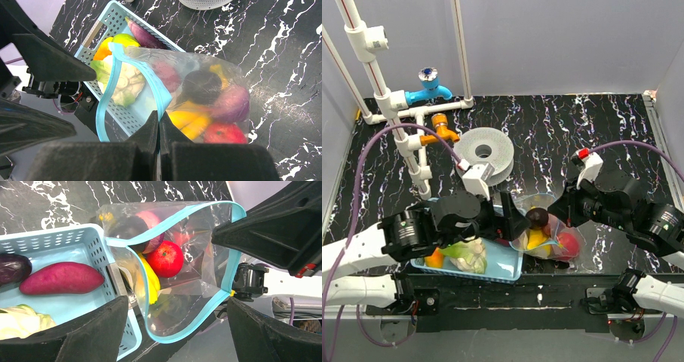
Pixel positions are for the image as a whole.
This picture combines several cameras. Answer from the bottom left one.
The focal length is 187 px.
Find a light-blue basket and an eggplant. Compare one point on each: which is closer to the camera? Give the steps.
Light-blue basket: pixel (65, 238), depth: about 29.0 cm
Eggplant: pixel (13, 266), depth: about 25.1 cm
Compare the depths: 25.1 < 29.0
Answer: eggplant
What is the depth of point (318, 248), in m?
0.154
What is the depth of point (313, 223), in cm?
15.4
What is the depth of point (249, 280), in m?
0.412
